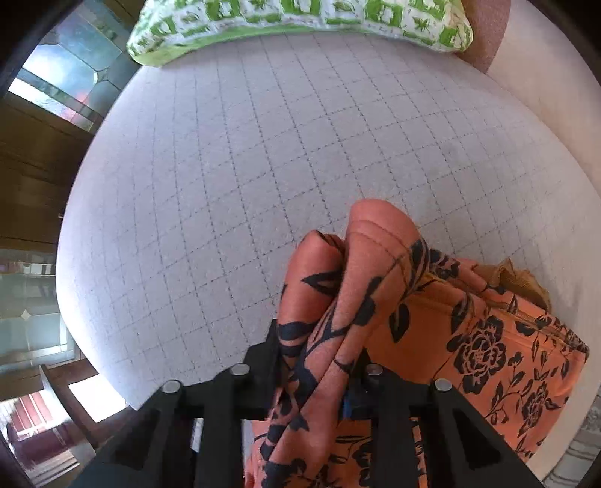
What depth does the camera see the spot at x=190, y=393 at, in cm? Digits only.
Answer: 6.8
The spot at x=381, y=166 or the spot at x=452, y=301: which one is nearer the camera?
Answer: spot at x=452, y=301
The spot at x=358, y=315 and the spot at x=257, y=205: which of them is farther from the lens?
Answer: spot at x=257, y=205
